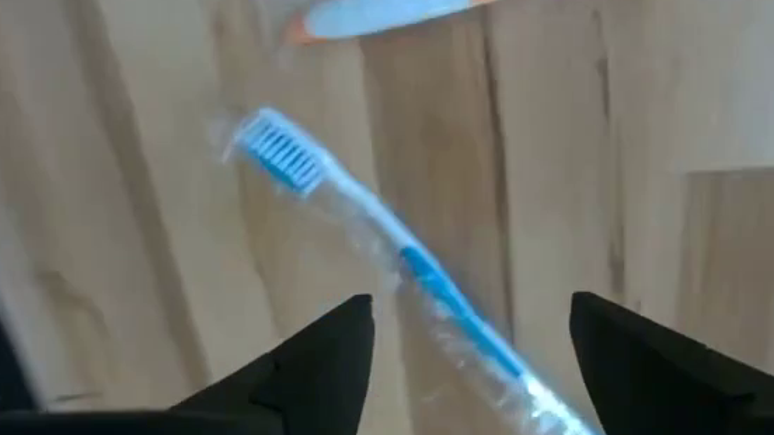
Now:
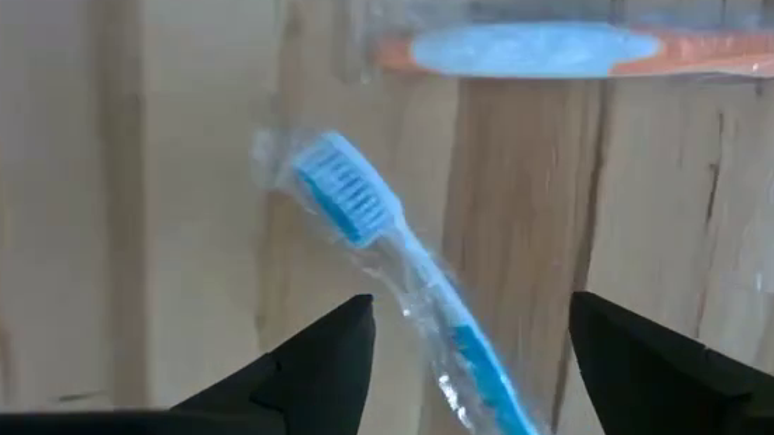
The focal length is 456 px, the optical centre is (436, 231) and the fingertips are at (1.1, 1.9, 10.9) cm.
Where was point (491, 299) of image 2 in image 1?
[426, 219]
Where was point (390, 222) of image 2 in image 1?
[324, 171]
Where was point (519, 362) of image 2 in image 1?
[465, 271]
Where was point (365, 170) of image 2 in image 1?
[295, 132]
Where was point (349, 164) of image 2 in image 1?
[281, 130]
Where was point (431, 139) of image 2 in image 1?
[345, 96]
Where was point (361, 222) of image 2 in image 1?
[298, 175]
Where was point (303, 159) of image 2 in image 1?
[245, 133]
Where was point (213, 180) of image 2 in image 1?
[191, 164]
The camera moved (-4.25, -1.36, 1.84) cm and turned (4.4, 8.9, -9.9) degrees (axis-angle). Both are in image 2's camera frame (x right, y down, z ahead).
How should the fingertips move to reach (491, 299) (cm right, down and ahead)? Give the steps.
Match in image 1: (426, 219)
Lens distortion: small
Without the rotation = (426, 219) rotated by (-4.4, -8.9, 9.9) degrees = (354, 246)
Disparity in x = 354 − 491 = -137 px
Pixels from centre = 354 − 436 = -82 px
Depth = (focal length × move right − pixels from centre × move ahead) / disparity = (456 × (-4.25) − (-82) × 1.84) / (-137) = (-1938 − (-150.88)) / (-137) = -1787.12 / (-137) = 13.0 cm
Right of the camera = (x − centre x) × depth / focal length = (491 − 436) × 13.0 / 456 = 1.6 cm
Down from the camera = (y − centre y) × depth / focal length = (299 − 231) × 13.0 / 456 = 1.9 cm
From the fingertips = (right, down, depth) − fingertips = (1.6, 1.9, 13.0) − (1.1, 1.9, 10.9) = (0.5, 0.0, 2.1) cm
Between the fingers? no
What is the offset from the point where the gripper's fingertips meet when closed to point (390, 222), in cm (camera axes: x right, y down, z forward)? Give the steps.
Match in image 1: (324, 171)
Lens distortion: small
Without the rotation = (324, 171) rotated by (-4.4, -8.9, 9.9) degrees = (257, 179)
Disparity in x = 257 − 390 = -133 px
Pixels from centre = 257 − 436 = -179 px
Depth = (focal length × move right − pixels from centre × move ahead) / disparity = (456 × (-4.25) − (-179) × 1.84) / (-133) = (-1938 − (-329.36)) / (-133) = -1608.64 / (-133) = 12.1 cm
Right of the camera = (x − centre x) × depth / focal length = (390 − 436) × 12.1 / 456 = -1.2 cm
Down from the camera = (y − centre y) × depth / focal length = (222 − 231) × 12.1 / 456 = -0.2 cm
From the fingertips = (right, down, depth) − fingertips = (-1.2, -0.2, 12.1) − (1.1, 1.9, 10.9) = (-2.3, -2.1, 1.2) cm
Between the fingers? no
